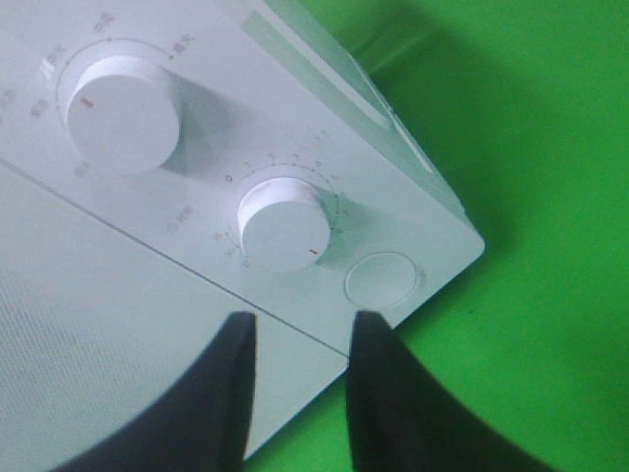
- What's the distance to pixel (92,192) from the camera position in inches? Roughly is fine. Leave out the unit.
= 8
- what is distance of pixel (401,250) to the camera
I need it in inches. Roughly is fine. Leave out the unit.
= 10
- how far apart pixel (401,250) and pixel (87,270)
I need it in inches. Roughly is fine. Leave out the unit.
= 5
- In this image, is pixel (43,447) over 6.7 inches away from the camera? (yes/no)
= Yes
- What depth would a depth sensor at the camera report for pixel (87,270) in inches? Roughly is fine. Leave out the unit.
= 9
- distance camera pixel (4,87)
I need it in inches. Roughly is fine. Leave out the unit.
= 7
- Is pixel (330,10) or pixel (520,53) the nearer one?
= pixel (520,53)
- Calculate the distance from pixel (43,447) to pixel (520,53). I need it in inches. Roughly is fine. Leave out the unit.
= 14
